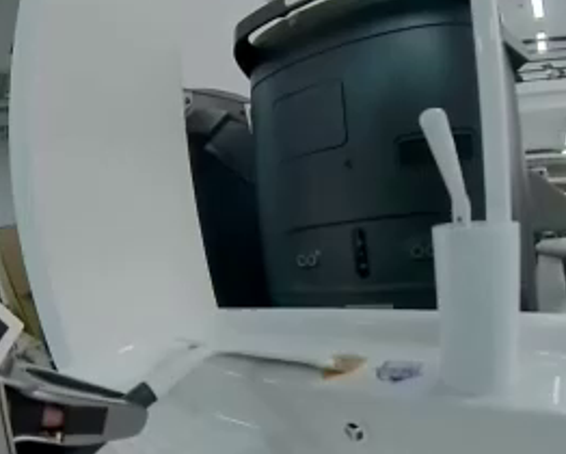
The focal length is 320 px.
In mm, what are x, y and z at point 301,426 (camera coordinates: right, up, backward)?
(6, -165, -247)

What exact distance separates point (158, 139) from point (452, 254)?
19.34 inches

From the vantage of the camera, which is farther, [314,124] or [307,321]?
[314,124]

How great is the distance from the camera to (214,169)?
97.1cm

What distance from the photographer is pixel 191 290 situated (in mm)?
546

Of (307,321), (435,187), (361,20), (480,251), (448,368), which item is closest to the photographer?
(480,251)

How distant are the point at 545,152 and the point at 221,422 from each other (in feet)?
20.601

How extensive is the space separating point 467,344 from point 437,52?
49.0 cm

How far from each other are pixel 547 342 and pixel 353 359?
166 millimetres

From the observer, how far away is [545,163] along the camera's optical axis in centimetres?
450.6

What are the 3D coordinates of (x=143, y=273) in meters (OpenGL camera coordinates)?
(-0.203, -0.059, -0.495)

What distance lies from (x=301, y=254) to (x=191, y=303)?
222 mm

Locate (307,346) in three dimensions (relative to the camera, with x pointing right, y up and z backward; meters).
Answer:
(0.020, -0.115, -0.310)

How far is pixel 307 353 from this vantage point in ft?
0.974

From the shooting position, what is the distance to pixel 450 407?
16.1 centimetres

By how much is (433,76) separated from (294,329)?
43.3cm

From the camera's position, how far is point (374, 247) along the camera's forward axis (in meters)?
0.543

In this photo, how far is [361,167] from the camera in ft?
1.808

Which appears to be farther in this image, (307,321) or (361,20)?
(361,20)

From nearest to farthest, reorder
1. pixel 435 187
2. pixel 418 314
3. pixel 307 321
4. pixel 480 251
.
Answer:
pixel 480 251 < pixel 418 314 < pixel 307 321 < pixel 435 187

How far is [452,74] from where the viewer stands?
0.466m

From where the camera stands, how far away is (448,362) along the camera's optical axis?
0.182 meters

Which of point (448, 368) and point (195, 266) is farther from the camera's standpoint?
point (195, 266)
